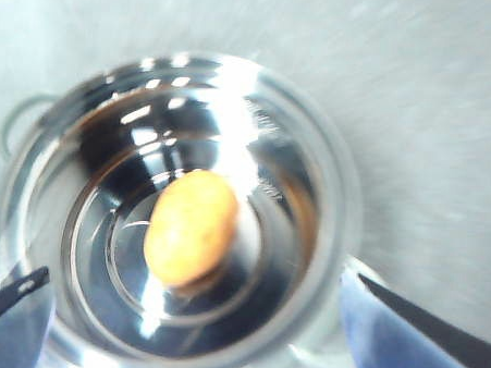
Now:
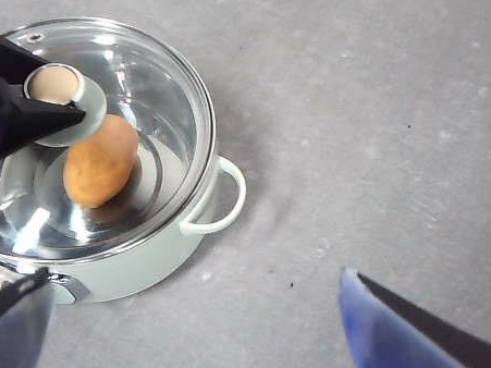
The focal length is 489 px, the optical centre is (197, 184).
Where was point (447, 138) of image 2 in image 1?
out of view
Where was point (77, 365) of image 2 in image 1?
out of view
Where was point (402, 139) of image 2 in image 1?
out of view
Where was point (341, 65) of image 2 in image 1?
out of view
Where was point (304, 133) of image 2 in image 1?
[456, 203]
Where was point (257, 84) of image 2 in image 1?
[396, 129]
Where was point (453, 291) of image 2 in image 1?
out of view
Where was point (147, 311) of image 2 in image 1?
out of view
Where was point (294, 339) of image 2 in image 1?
out of view
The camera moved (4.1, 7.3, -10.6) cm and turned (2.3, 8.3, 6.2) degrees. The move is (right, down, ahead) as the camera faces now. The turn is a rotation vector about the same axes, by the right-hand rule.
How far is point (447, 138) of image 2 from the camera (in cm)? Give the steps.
Match in image 1: out of view, so can't triangulate
Estimated depth ~ 56.1 cm
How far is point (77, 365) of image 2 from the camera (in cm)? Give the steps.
Match in image 1: out of view, so can't triangulate
Estimated depth ~ 46.5 cm
